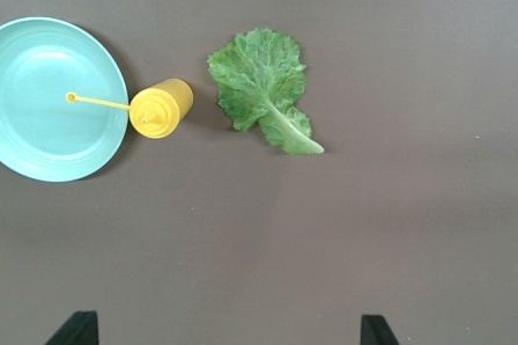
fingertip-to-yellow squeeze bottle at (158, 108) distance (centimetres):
28.6
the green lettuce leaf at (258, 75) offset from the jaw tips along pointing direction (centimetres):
38.9
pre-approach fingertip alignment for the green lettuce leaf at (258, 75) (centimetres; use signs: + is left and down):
-0.9, -11.8
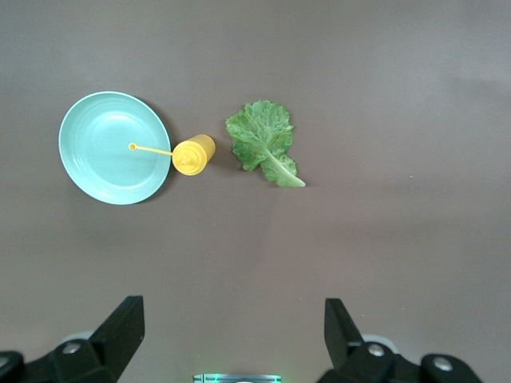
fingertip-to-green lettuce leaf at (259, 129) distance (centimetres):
41.0
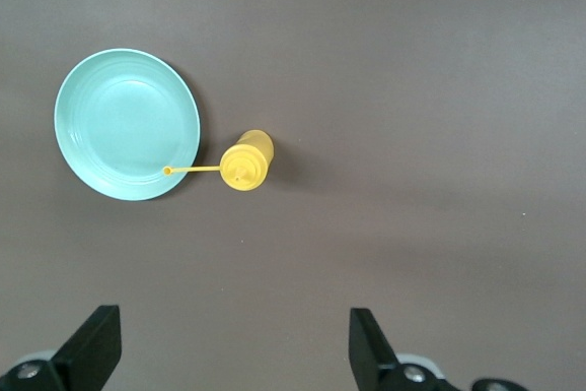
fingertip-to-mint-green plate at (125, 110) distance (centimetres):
43.1
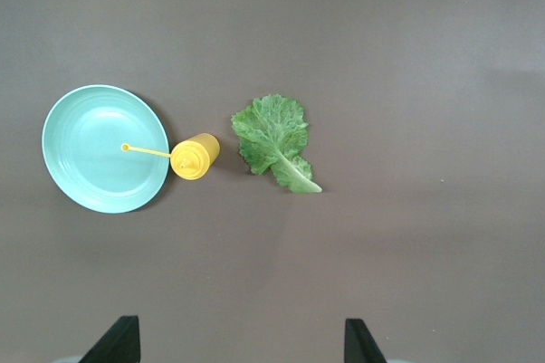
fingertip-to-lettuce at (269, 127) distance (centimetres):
40.9
